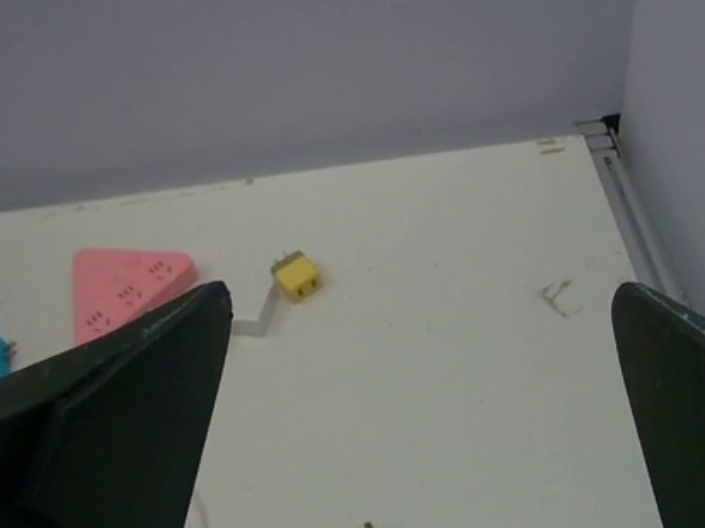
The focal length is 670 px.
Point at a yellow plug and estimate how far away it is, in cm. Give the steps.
Location: (297, 273)
Edge pixels: (285, 257), (308, 293)
Size in the image = √((308 - 285)² + (293 - 257)²) = 43 px
Physical size ≈ 4.8 cm
Distance from the camera = focal length × physical size / size in the image = 670 × 4.8 / 43 = 74.8 cm
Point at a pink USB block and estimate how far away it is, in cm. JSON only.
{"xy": [118, 283], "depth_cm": 73.3}
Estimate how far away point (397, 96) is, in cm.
85.8
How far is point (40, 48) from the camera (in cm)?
77.2
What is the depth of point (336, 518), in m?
0.565
